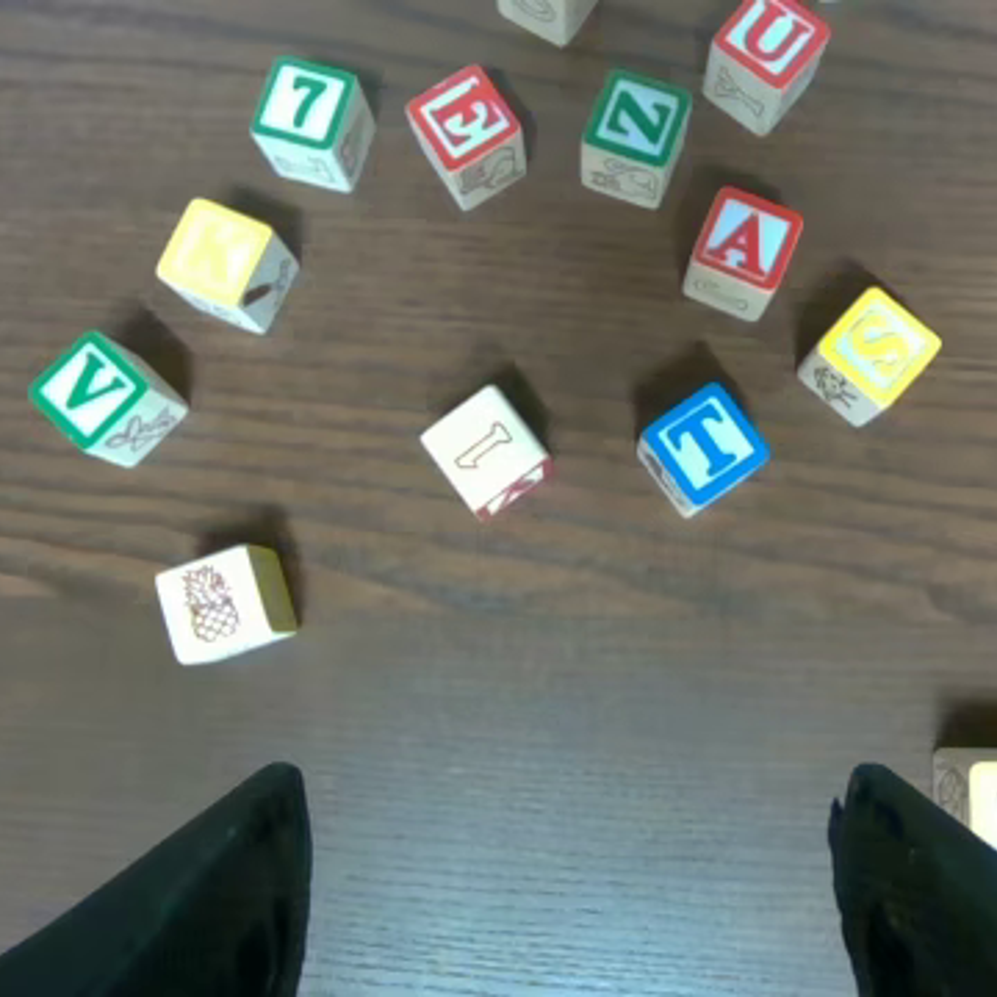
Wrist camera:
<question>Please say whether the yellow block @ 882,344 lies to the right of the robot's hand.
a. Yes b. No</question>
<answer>a</answer>
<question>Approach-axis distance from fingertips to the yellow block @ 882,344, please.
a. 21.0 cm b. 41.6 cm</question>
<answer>a</answer>
